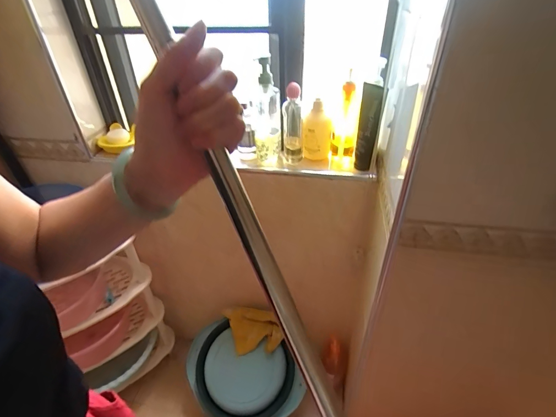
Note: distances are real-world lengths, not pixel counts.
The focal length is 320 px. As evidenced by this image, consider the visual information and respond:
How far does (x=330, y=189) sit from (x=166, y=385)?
3.411 ft

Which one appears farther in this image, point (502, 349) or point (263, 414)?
point (263, 414)

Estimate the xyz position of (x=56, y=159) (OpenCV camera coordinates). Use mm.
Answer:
(-642, -141, 921)

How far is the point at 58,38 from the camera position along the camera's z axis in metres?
0.82

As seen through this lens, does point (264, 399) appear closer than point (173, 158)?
No

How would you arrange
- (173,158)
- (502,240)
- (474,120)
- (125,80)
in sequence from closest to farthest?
(173,158)
(474,120)
(502,240)
(125,80)

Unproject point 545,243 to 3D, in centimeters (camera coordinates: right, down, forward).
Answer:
(46.9, 6.1, 55.7)

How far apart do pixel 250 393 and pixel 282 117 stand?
2.904ft

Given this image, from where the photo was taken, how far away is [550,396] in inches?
24.94

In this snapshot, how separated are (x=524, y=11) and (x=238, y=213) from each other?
11.39 inches

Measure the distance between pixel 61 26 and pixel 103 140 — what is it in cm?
29.4

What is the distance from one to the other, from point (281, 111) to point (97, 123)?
1.893 feet

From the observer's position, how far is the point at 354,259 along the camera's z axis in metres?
0.93

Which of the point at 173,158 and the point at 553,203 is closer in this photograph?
the point at 173,158

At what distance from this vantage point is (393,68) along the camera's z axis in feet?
2.39

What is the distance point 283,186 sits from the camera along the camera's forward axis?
0.85 m

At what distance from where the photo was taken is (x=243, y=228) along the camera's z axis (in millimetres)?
272

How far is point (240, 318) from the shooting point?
114.3 cm

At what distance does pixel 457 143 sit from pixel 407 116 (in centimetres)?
31.5

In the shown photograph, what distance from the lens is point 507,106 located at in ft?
1.30

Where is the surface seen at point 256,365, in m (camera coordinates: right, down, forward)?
(-0.072, 0.537, 1.085)

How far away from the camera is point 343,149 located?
86.8cm

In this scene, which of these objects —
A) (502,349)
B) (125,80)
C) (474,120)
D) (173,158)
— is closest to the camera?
(173,158)
